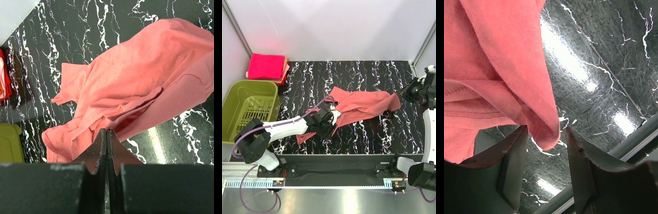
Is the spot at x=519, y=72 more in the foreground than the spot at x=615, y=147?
yes
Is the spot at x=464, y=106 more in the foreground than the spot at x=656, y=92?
yes
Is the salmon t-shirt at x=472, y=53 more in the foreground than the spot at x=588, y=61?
yes
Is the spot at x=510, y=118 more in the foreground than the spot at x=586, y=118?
yes
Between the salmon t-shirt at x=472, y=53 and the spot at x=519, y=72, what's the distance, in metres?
0.040 metres
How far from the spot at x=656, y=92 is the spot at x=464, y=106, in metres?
0.188 metres
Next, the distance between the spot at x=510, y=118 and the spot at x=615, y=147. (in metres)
0.134 metres
